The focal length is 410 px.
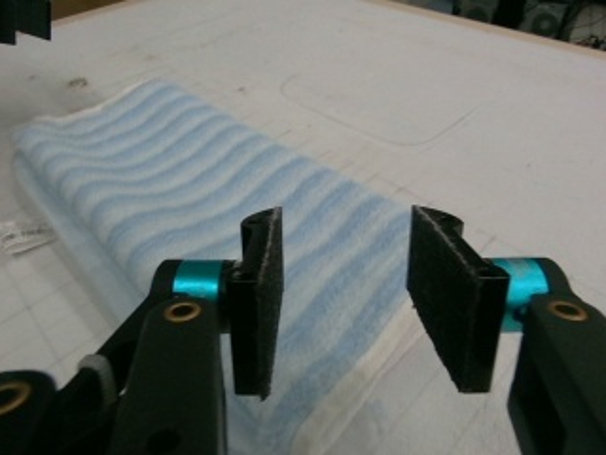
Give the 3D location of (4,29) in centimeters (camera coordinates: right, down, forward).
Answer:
(-16.1, -10.7, 22.1)

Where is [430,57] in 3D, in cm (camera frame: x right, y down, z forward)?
(11.7, -15.5, 37.4)

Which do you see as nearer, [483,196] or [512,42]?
[483,196]

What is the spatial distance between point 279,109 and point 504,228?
0.611 feet

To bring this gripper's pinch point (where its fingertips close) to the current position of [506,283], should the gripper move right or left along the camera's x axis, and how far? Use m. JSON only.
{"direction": "right", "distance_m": 0.025}

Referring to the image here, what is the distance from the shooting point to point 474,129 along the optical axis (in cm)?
28.6

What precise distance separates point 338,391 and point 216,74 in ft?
1.003

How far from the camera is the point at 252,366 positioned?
73 mm

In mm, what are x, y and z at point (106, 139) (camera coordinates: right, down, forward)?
(-130, -58, 272)

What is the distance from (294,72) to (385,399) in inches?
11.49

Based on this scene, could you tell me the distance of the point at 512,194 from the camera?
23.7 centimetres

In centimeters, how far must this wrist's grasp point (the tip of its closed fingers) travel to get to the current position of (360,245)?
9.4

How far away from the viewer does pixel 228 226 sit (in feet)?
0.704

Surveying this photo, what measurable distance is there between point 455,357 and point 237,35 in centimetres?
43.9

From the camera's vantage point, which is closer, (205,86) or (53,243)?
(53,243)

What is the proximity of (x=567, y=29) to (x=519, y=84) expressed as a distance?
1490 millimetres

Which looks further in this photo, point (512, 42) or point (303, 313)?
point (512, 42)

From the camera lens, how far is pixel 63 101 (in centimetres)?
34.8

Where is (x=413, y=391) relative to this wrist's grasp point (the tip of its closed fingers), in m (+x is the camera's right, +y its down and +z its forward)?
(0.034, 0.057, 0.047)

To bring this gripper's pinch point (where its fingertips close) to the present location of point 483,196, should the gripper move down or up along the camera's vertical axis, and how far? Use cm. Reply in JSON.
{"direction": "up", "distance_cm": 2.4}

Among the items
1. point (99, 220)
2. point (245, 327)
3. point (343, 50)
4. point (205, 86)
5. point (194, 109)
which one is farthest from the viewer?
point (343, 50)

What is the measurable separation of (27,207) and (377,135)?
229 millimetres

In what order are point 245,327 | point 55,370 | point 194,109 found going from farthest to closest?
point 194,109 > point 55,370 > point 245,327

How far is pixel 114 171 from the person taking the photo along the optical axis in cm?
24.6

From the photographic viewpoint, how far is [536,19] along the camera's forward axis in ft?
4.785

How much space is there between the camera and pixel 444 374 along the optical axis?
16.3cm

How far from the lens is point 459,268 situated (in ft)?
0.249
